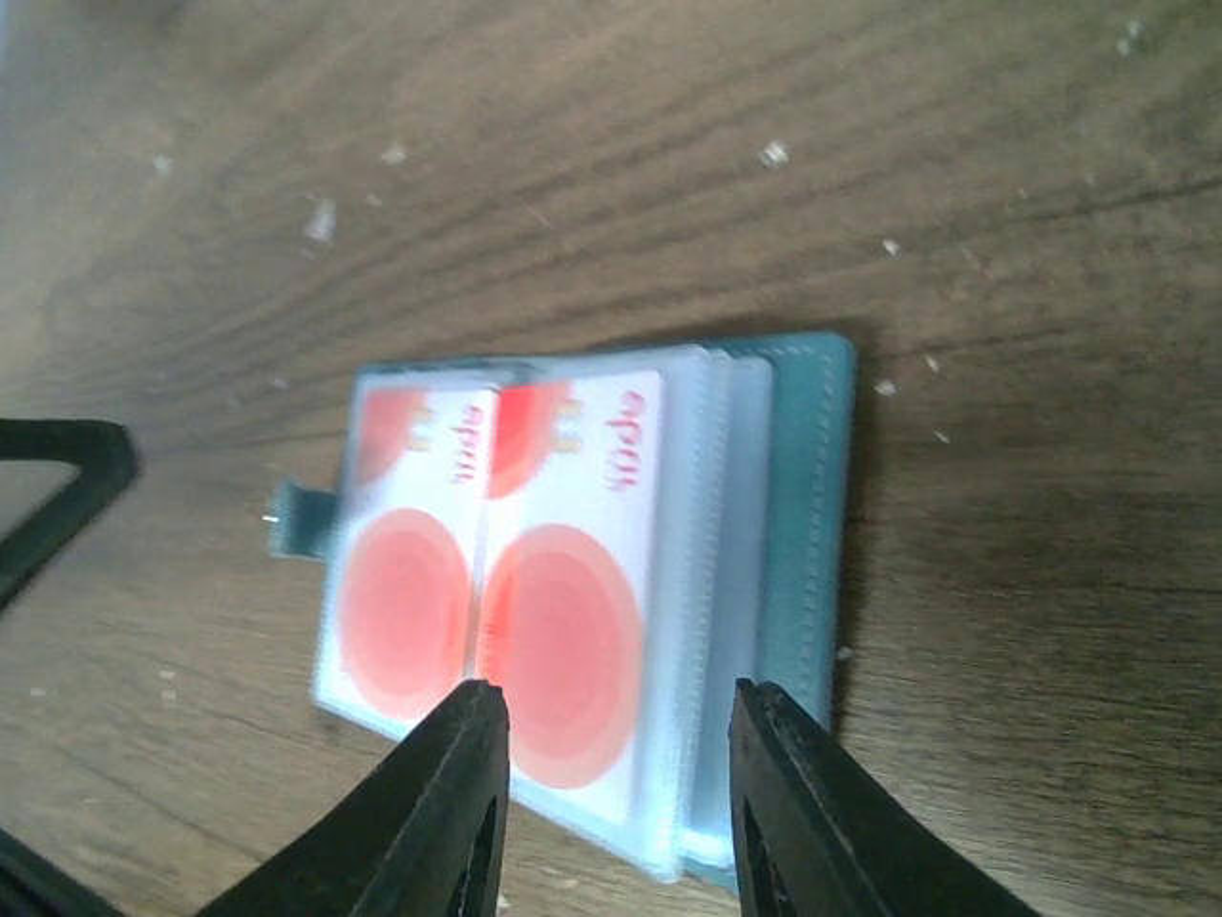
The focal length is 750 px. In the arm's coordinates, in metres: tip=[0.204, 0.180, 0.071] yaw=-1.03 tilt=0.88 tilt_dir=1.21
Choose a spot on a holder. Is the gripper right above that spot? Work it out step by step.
Holder: at (812, 497)
Going straight down, the gripper lands at: (806, 692)
Gap right in the picture ≈ 0.009 m
Gap up in the picture ≈ 0.035 m
Picture right, in the arm's axes = (cos(yaw), sin(yaw)) = (cos(-1.03), sin(-1.03)) = (0.515, -0.857)
Picture up, in the arm's axes = (-sin(yaw), cos(yaw)) = (0.857, 0.515)
Move = gap right · picture right + gap up · picture up = 0.009 · (0.515, -0.857) + 0.035 · (0.857, 0.515) = (0.035, 0.010) m
New position = tip + move = (0.204, 0.180) + (0.035, 0.010) = (0.239, 0.190) m
Distance to move = √(0.035² + 0.010²) = 0.036 m
Lined up (within 0.02 m)? 0.036 ≥ 0.02, so no
